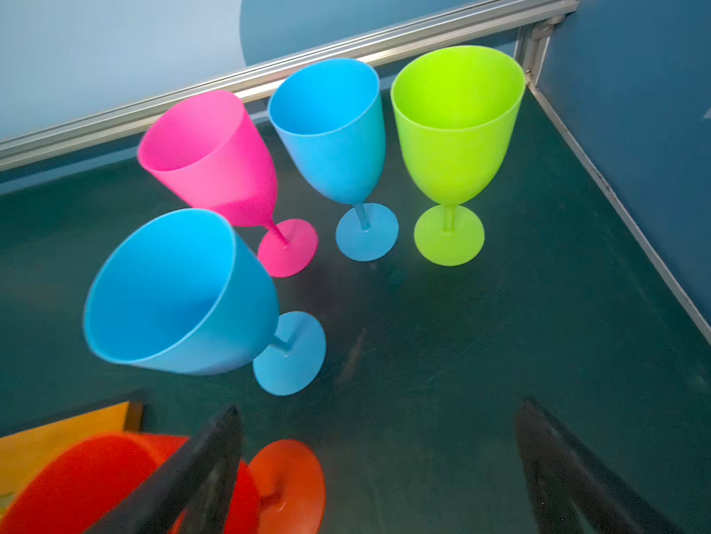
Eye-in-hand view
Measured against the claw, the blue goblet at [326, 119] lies left.
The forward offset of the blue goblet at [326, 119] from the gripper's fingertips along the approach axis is 0.221 m.
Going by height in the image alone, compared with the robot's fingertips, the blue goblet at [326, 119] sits higher.
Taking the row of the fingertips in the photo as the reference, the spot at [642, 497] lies below it.
